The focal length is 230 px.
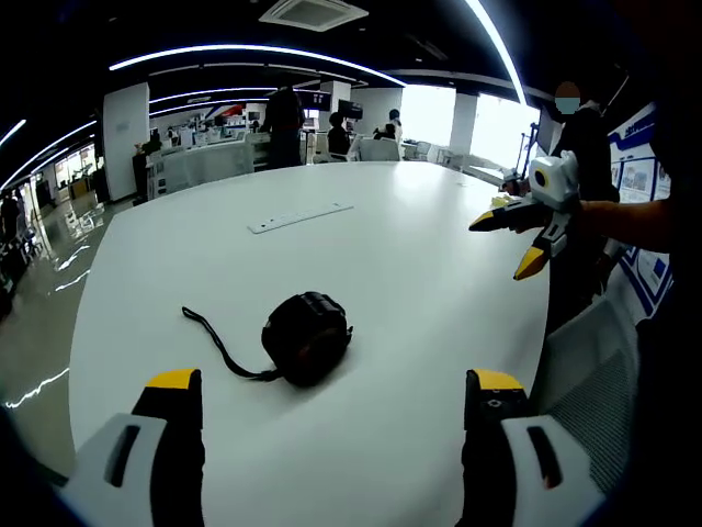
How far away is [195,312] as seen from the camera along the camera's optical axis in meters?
0.284

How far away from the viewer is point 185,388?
0.243ft

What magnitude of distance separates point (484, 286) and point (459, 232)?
24.9cm

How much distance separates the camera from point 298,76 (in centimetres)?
498.6

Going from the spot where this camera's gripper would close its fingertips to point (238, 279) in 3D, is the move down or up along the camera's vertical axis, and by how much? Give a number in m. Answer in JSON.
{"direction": "up", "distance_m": 0.038}

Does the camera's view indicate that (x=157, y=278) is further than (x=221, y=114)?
No

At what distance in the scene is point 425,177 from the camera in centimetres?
124.1

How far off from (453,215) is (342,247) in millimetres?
472

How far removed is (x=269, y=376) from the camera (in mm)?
224

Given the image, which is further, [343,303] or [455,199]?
[455,199]

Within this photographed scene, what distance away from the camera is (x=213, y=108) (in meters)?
4.582

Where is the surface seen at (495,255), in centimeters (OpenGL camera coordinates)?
(39.0, 3.0, -50.4)

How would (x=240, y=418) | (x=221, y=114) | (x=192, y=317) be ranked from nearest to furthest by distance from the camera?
1. (x=240, y=418)
2. (x=192, y=317)
3. (x=221, y=114)

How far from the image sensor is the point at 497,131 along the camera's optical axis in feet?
13.005

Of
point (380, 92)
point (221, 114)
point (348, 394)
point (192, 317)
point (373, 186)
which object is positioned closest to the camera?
point (348, 394)

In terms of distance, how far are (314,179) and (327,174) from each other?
13.3 cm

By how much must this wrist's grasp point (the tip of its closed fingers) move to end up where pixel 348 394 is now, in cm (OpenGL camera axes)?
(0.1, -7.6, -10.2)

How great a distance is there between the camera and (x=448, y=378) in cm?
23.6

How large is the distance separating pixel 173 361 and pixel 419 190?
100.8 centimetres

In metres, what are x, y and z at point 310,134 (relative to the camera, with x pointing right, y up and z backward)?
(-0.574, 2.314, -3.555)

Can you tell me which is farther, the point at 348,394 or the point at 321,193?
the point at 321,193

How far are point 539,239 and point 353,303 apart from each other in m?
0.287

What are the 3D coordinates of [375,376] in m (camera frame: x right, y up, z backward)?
(0.036, -0.123, -0.239)

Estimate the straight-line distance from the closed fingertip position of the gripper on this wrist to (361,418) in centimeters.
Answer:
12.4

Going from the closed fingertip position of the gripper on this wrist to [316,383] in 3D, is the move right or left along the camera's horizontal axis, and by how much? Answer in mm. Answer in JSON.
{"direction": "left", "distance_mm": 33}

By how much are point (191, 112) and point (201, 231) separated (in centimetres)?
674.5

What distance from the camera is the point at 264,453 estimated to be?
0.153 meters
